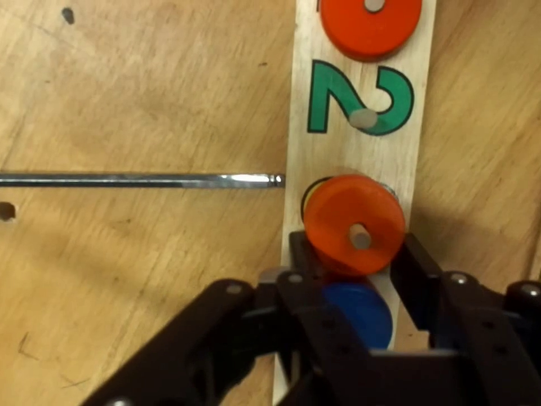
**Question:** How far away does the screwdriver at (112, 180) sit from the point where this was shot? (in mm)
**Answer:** 178

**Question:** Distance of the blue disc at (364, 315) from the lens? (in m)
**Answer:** 0.152

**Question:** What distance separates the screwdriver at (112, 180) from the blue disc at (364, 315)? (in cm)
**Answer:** 11.7

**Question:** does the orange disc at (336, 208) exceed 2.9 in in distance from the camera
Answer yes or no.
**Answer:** Yes

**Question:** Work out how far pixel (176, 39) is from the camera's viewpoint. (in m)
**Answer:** 0.171

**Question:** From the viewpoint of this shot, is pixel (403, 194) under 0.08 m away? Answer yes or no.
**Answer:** No

